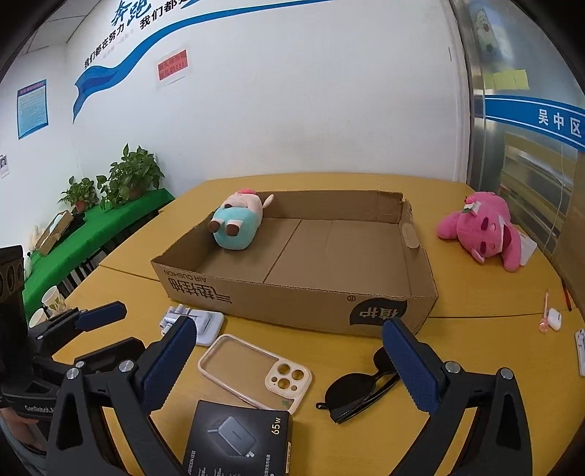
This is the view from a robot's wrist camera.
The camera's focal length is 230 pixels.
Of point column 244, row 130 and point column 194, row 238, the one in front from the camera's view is point column 194, row 238.
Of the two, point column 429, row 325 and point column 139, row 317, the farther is point column 139, row 317.
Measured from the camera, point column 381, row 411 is 20 cm away.
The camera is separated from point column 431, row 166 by 80 cm.
